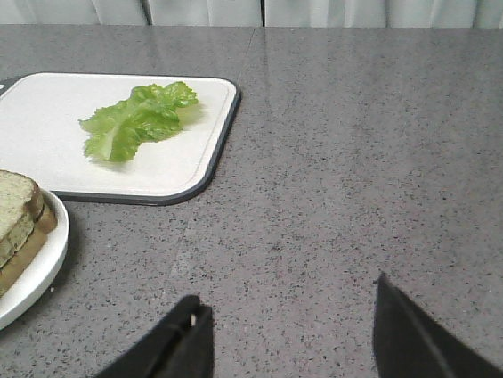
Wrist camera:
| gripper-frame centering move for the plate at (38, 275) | Left: 8 in, down: 4 in. |
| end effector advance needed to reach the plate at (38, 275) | 8 in. |
